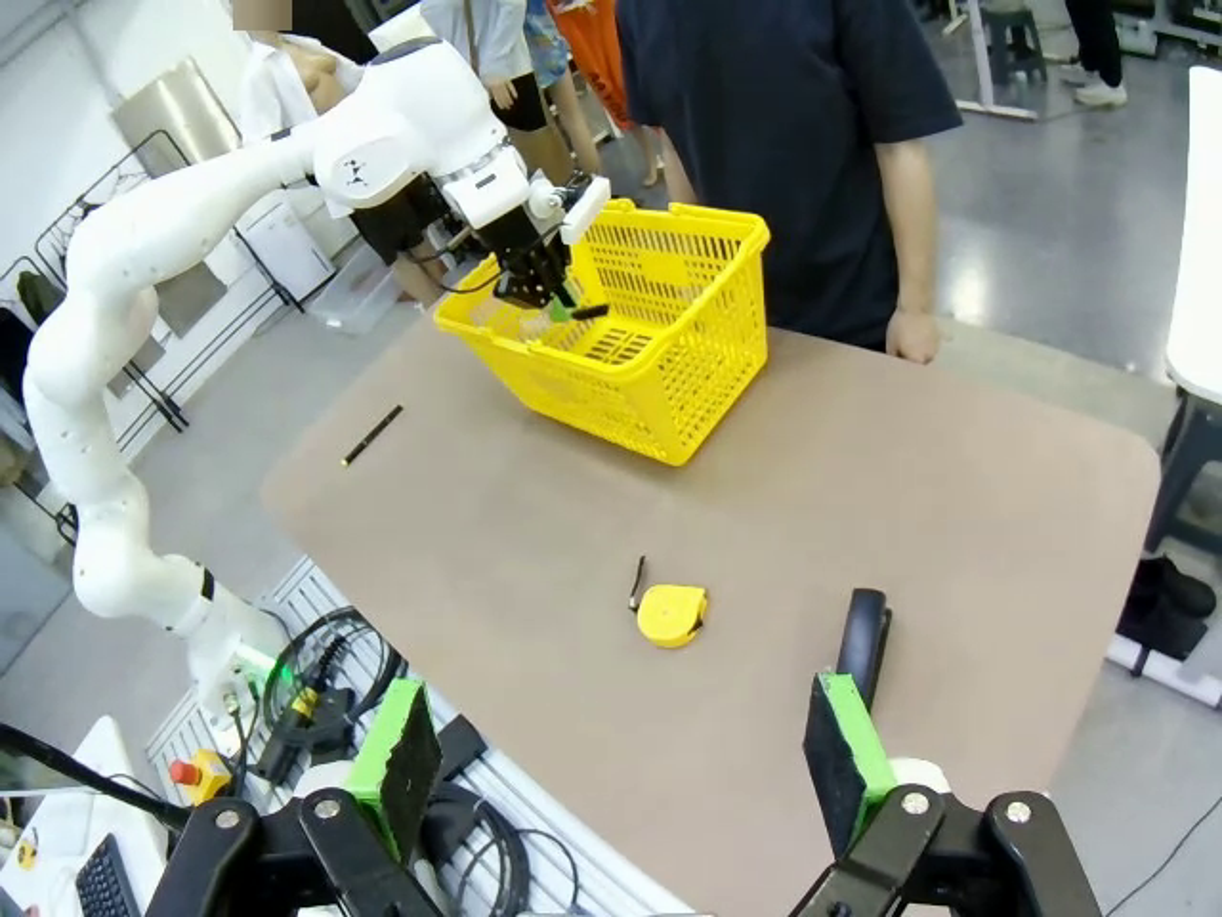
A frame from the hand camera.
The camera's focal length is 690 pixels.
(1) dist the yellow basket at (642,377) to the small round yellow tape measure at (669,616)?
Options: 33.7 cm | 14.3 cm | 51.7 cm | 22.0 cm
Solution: 22.0 cm
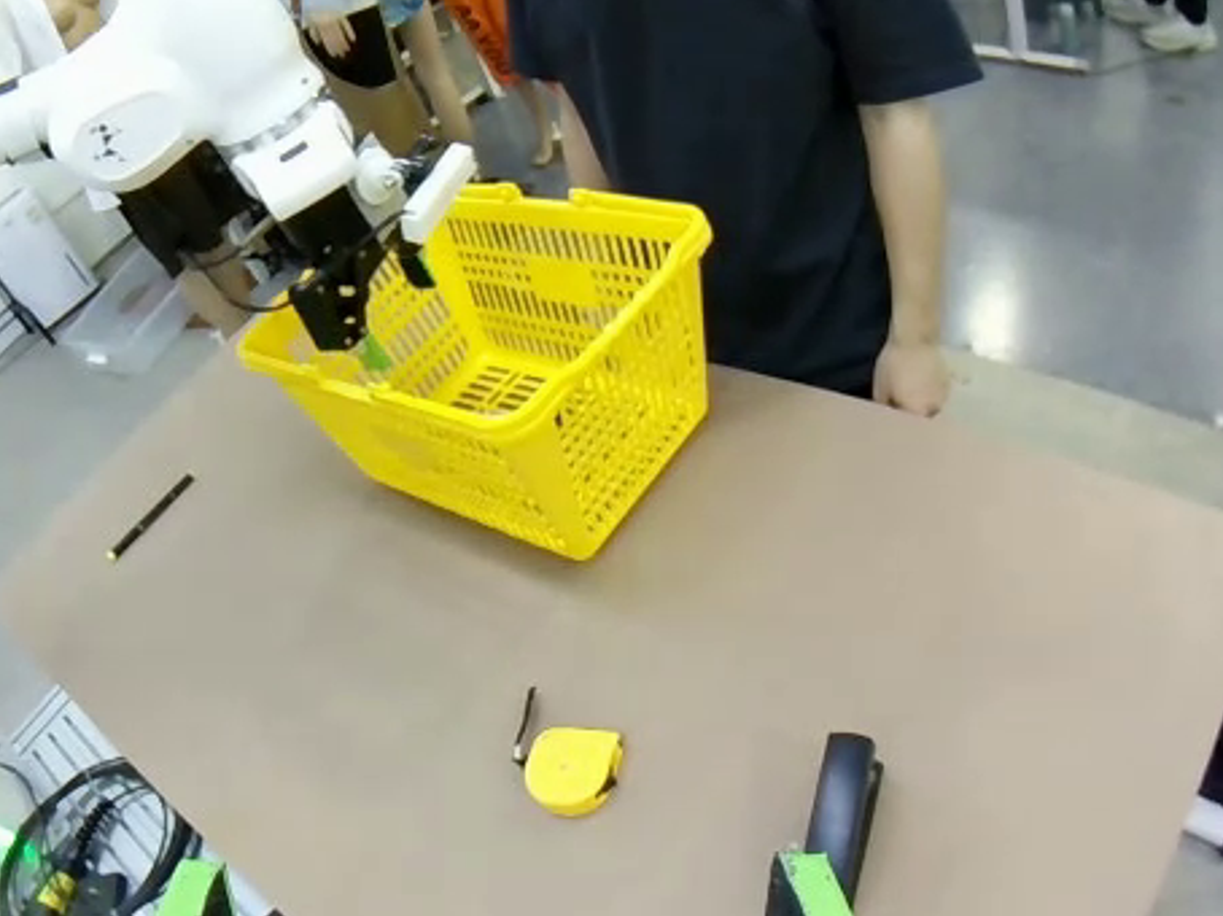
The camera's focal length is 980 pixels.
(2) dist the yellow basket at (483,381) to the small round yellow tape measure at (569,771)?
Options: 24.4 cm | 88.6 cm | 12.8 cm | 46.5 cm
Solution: 46.5 cm
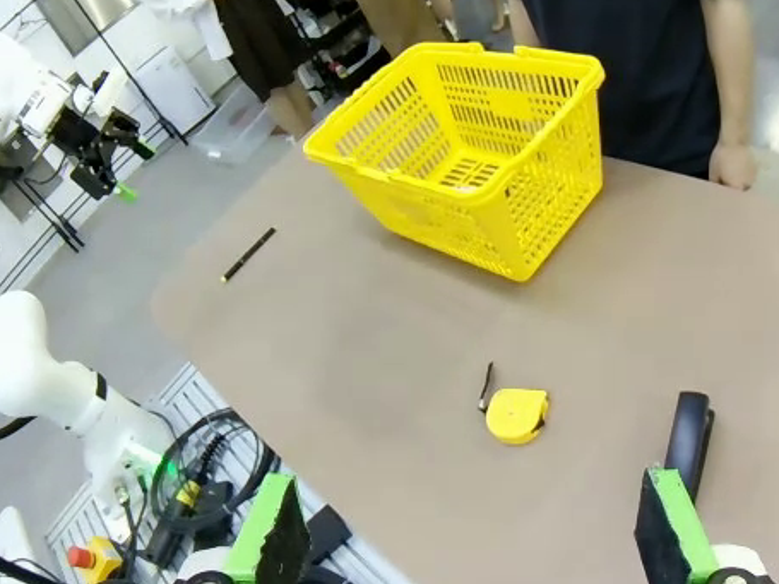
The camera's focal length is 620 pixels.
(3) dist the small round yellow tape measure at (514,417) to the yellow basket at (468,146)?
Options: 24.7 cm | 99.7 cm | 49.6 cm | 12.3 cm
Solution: 49.6 cm
